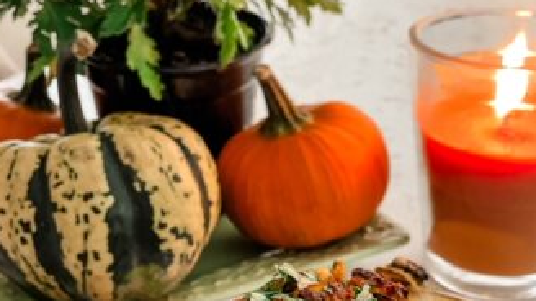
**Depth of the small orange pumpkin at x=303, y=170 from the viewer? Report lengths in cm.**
57.7 cm

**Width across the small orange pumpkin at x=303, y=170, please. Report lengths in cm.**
8.5 cm

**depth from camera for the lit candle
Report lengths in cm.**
54.7 cm

